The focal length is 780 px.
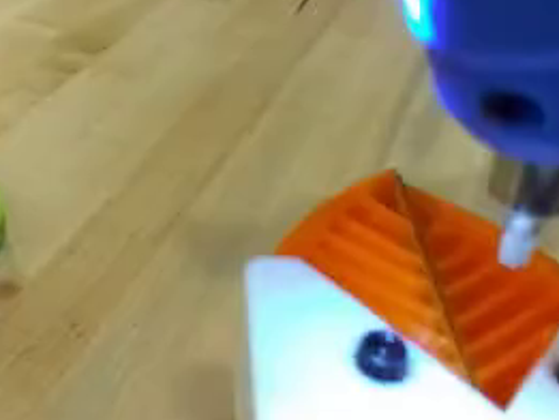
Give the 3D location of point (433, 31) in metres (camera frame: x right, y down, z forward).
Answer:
(0.017, -0.020, 0.087)

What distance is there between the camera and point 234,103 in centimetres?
54.0

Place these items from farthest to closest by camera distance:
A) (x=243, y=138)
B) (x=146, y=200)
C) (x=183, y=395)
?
(x=243, y=138)
(x=146, y=200)
(x=183, y=395)

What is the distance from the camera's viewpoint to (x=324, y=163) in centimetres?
49.5

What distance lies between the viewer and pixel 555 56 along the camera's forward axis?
81 mm

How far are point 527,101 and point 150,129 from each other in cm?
42.9

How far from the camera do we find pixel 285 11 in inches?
26.21

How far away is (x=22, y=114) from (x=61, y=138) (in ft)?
0.123

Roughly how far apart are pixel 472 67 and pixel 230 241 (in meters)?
0.345

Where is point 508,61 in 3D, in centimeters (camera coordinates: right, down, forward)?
(2.4, -1.6, 8.3)

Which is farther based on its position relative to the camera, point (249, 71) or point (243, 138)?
point (249, 71)

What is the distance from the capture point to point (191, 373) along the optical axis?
0.354m

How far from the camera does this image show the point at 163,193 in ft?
1.482

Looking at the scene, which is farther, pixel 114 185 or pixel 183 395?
pixel 114 185

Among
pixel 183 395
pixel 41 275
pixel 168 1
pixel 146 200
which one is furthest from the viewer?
pixel 168 1

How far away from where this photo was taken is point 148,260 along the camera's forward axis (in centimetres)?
40.7

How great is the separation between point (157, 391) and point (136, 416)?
1.6 cm

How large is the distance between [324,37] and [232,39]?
77 millimetres

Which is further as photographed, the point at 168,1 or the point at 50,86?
the point at 168,1

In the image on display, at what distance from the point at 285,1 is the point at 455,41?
0.619m

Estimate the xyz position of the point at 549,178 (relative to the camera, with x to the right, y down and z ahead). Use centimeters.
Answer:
(3.5, -0.4, 10.6)

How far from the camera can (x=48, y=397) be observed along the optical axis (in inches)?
13.14

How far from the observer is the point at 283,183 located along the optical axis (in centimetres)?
47.5
